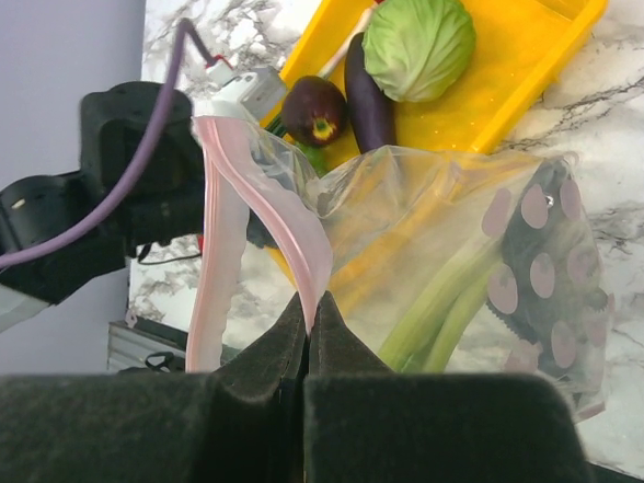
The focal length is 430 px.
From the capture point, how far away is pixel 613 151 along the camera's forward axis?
0.348 m

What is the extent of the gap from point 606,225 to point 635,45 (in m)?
0.147

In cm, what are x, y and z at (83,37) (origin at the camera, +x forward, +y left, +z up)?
(75.5, 41.6, 35.6)

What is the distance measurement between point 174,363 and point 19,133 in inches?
17.38

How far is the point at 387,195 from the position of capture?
20.2 cm

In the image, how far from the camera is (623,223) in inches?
13.51

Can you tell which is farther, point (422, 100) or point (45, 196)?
point (422, 100)

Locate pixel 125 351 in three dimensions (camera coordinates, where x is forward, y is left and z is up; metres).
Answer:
(0.802, 0.365, -0.203)

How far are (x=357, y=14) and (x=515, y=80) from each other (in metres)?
0.193

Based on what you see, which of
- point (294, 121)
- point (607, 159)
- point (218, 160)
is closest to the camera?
point (218, 160)

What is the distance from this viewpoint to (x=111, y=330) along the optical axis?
83.3 cm

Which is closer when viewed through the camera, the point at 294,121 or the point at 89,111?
the point at 89,111

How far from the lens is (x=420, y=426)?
3.1 cm

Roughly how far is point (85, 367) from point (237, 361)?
2.832 ft

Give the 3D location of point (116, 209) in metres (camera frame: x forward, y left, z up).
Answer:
(0.300, 0.142, 0.022)

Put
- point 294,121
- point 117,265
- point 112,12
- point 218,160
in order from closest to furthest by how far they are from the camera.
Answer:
point 218,160 → point 117,265 → point 294,121 → point 112,12

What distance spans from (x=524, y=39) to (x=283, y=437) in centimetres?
43.9

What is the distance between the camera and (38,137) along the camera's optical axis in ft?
2.333

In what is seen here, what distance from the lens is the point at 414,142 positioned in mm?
454

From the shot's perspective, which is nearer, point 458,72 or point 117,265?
point 117,265

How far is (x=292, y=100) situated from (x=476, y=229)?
0.961 feet

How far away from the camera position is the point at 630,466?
0.338 meters

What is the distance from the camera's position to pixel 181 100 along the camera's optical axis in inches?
11.75
